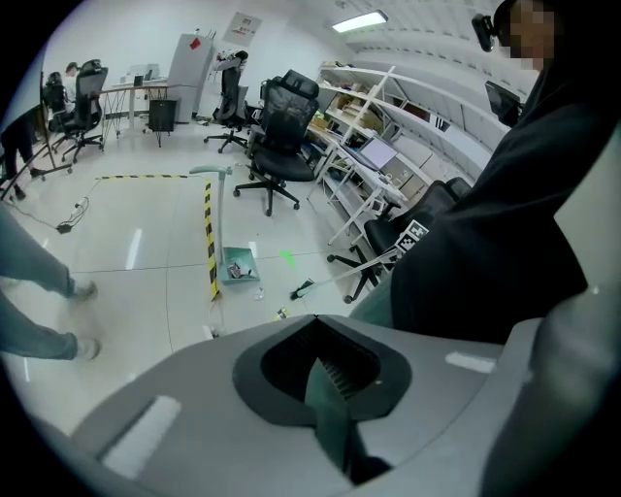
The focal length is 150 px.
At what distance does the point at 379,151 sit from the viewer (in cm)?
115.9

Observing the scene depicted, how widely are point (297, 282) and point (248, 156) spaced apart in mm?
1080

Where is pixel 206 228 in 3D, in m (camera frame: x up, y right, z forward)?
(0.121, -0.768, 0.920)

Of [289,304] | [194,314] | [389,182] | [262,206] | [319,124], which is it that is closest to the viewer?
[194,314]

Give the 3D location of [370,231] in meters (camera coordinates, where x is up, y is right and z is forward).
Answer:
(0.094, 0.391, 0.961)

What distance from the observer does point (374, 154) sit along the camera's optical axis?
3.930 ft

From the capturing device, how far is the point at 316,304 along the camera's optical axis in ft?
3.313

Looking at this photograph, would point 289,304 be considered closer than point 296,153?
Yes

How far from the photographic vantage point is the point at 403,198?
112.8cm

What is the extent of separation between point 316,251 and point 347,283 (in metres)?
0.404

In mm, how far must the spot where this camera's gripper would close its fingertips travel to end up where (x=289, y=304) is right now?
887

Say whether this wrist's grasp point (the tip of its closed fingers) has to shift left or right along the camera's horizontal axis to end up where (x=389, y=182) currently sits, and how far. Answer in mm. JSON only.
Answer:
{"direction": "right", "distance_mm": 627}

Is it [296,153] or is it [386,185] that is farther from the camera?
[296,153]

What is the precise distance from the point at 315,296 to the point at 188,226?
1054 millimetres

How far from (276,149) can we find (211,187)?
0.707 metres

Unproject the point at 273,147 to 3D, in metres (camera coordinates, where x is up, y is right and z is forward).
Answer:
(0.908, -0.365, 1.183)

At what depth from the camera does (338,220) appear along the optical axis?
6.070 feet

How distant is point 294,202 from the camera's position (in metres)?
1.630

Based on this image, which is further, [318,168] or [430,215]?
[318,168]

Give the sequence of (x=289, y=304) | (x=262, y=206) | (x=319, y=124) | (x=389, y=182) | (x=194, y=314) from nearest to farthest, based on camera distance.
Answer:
(x=194, y=314) → (x=289, y=304) → (x=389, y=182) → (x=262, y=206) → (x=319, y=124)

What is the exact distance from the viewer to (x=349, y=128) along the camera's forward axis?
1666 mm

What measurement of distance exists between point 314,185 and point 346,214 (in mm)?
659

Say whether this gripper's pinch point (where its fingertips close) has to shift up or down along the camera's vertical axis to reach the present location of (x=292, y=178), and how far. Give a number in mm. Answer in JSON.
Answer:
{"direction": "up", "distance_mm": 574}

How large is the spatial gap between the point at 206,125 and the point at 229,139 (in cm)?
114.2

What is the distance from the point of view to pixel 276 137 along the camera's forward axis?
44.69 inches

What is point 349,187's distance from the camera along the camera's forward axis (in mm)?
2336

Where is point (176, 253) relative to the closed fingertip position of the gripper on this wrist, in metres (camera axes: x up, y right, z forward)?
(0.000, -0.854, 0.605)
